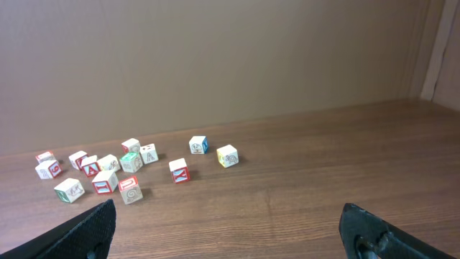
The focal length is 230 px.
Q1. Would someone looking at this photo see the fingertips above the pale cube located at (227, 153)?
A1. no

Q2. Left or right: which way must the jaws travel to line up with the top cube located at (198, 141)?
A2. left

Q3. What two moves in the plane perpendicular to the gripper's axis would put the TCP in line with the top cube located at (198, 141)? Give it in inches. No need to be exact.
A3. left by 3 / down by 6

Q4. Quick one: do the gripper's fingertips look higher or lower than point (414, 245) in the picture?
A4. higher

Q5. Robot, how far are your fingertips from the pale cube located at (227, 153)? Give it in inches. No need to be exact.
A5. 14

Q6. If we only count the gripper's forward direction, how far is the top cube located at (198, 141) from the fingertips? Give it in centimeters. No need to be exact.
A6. 38

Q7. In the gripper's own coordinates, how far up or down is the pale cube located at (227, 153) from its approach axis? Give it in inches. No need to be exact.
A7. down by 6

